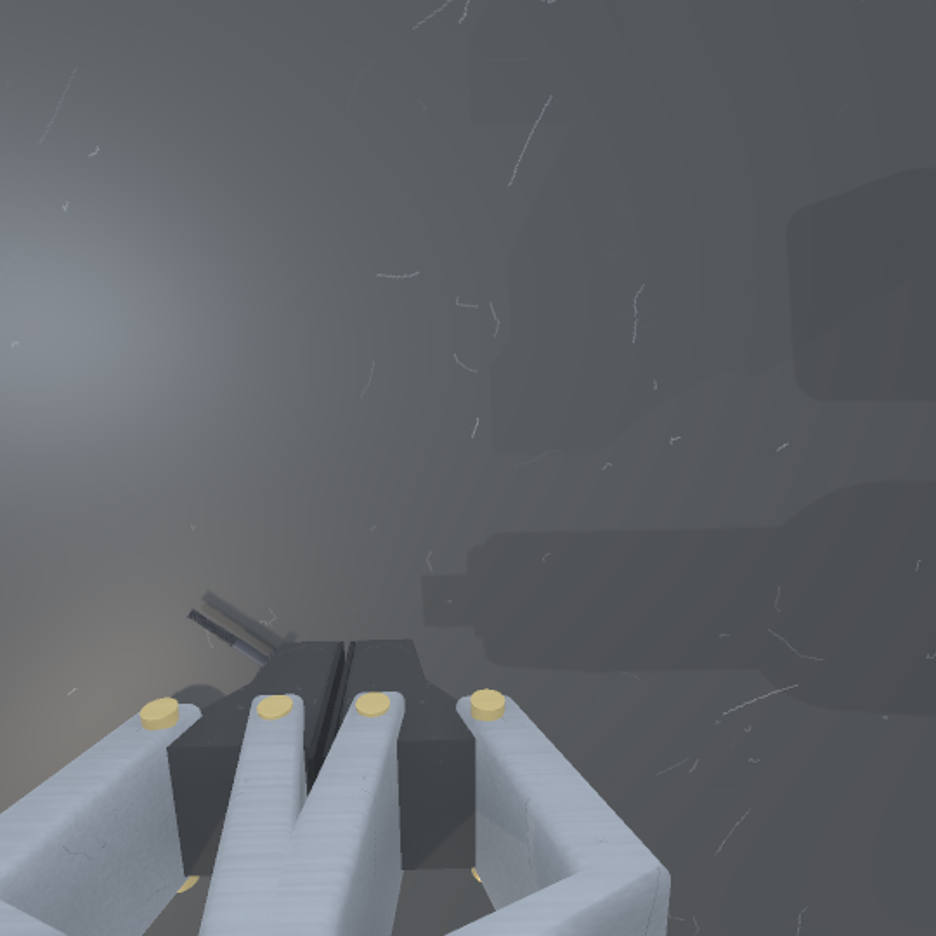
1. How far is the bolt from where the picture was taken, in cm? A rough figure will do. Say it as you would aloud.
Fourteen centimetres
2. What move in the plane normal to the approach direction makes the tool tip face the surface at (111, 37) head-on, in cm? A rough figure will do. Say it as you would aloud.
Left: five centimetres, then up: twelve centimetres
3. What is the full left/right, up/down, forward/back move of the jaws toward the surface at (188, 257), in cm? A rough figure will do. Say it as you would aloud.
Left: four centimetres, then up: eight centimetres, then forward: four centimetres
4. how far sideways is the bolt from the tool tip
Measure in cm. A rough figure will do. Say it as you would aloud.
Left: four centimetres
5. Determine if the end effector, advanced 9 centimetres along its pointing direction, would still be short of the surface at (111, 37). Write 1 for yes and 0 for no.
0
